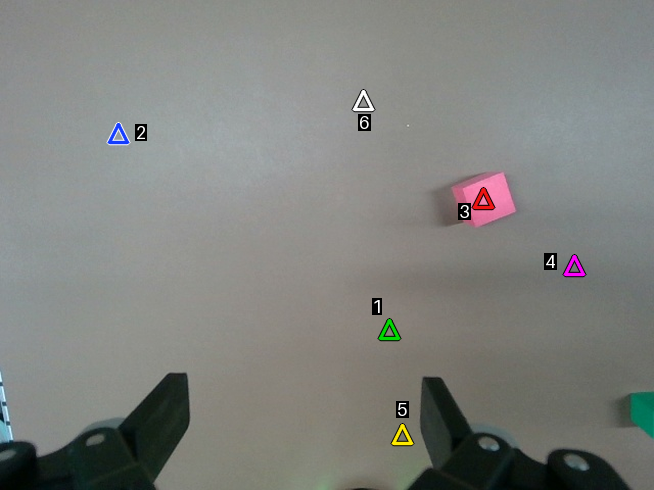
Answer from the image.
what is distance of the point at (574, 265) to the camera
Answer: Approx. 61.6 cm.
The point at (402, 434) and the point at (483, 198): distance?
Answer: Approx. 42.6 cm.
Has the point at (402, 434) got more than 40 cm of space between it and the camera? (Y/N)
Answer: Y.
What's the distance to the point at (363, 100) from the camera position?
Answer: Approx. 58.8 cm.
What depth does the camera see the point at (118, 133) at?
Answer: Approx. 61.7 cm.
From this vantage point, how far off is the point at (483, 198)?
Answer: Approx. 54.6 cm.
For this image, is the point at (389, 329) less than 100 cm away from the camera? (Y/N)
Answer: Y.
